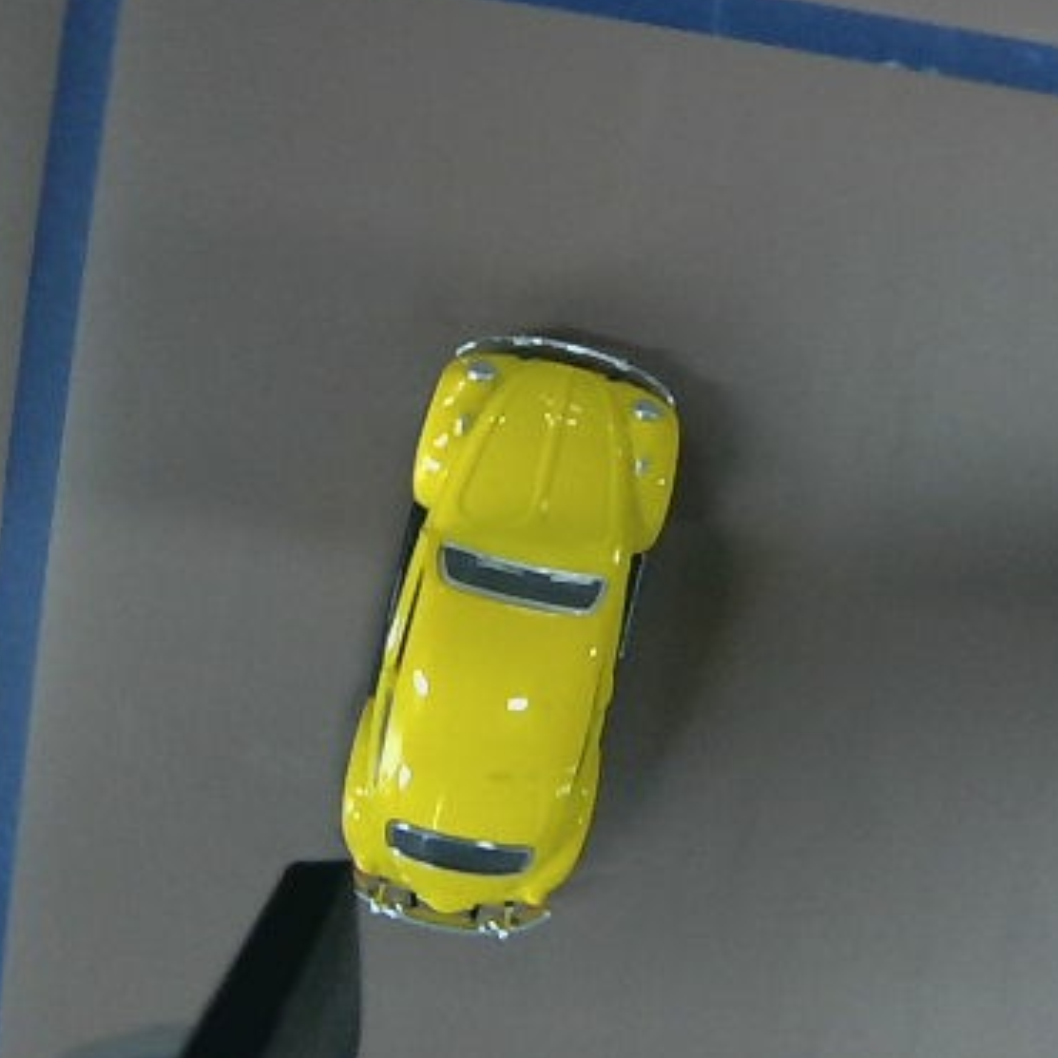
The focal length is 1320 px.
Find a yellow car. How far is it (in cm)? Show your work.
Location: (548, 440)
Opposite edges: (439, 924), (573, 344)
Size in the image = sqrt((573 - 439)^2 + (924 - 344)^2) = 595 px
Physical size ≈ 10.6 cm
Depth = focal length * physical size / size in the image = 1320 * 10.6 / 595 = 23.5 cm
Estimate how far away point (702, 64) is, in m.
0.245
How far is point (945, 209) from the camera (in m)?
0.250
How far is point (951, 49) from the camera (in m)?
0.248
